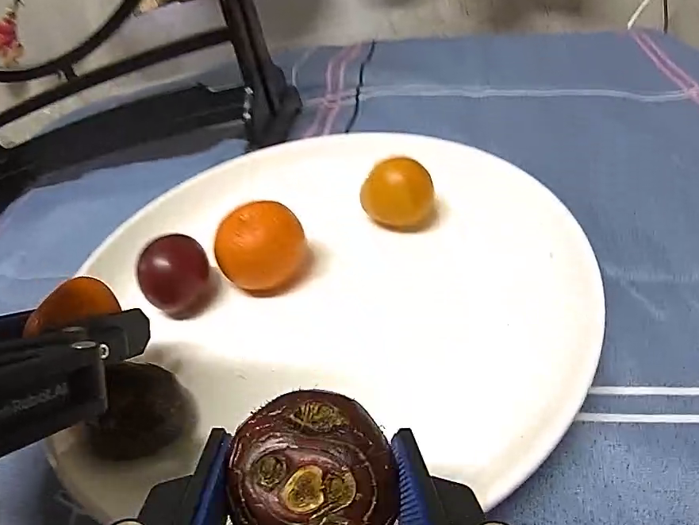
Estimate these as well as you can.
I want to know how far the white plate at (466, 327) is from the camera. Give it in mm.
203 millimeters or so.
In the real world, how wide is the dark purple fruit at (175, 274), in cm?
Something like 3.7 centimeters.
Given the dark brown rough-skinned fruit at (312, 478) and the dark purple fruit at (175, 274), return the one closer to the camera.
The dark brown rough-skinned fruit, it seems.
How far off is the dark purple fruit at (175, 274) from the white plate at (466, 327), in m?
Looks like 0.138 meters.
